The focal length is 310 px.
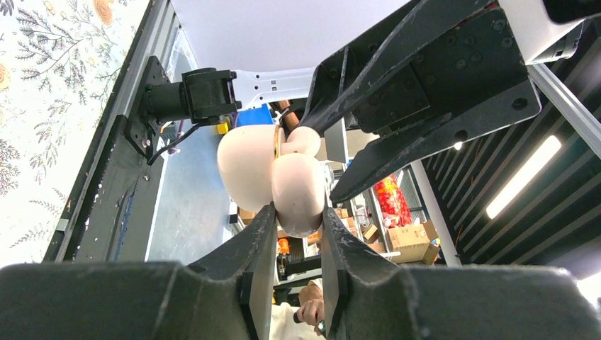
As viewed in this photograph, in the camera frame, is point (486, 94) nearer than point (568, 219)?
Yes

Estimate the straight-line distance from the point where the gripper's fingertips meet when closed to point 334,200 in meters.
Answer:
0.024

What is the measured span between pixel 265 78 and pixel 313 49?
1.266 feet

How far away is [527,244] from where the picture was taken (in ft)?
8.985

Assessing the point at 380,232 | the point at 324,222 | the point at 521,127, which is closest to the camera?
the point at 324,222

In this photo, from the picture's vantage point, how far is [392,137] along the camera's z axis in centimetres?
18.8

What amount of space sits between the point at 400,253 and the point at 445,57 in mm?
3862

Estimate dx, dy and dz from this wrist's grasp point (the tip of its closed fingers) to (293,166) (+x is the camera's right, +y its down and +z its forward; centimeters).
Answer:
(-0.1, -2.1, -3.0)

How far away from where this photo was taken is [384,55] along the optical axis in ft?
0.506

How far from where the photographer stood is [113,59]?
43.8 cm

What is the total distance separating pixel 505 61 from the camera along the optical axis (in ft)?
0.542

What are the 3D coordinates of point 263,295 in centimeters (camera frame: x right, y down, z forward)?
(-1.2, 3.7, 9.1)

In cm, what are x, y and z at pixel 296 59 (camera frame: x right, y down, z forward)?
(-1.5, -31.6, 84.9)

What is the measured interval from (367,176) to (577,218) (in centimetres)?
283.7

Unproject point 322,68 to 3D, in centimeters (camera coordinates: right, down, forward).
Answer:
(1.4, -6.9, 20.1)

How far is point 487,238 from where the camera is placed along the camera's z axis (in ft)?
10.934

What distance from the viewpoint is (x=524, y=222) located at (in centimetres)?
275.4

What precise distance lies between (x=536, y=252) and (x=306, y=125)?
329.2 cm

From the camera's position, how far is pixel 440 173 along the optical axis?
4162 millimetres

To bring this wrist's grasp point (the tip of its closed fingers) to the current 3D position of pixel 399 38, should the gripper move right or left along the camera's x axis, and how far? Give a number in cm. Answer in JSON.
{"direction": "right", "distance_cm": 5.2}

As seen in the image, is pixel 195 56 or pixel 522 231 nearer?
pixel 195 56

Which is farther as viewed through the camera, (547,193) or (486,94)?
(547,193)

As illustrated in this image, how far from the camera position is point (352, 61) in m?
0.185

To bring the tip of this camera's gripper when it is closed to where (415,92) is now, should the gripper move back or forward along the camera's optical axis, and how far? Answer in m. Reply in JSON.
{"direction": "forward", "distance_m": 0.042}

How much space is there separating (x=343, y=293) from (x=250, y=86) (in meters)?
0.467

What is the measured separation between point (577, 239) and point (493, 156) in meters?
1.047

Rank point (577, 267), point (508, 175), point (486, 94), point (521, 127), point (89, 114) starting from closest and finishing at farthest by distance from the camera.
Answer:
point (486, 94)
point (89, 114)
point (577, 267)
point (521, 127)
point (508, 175)
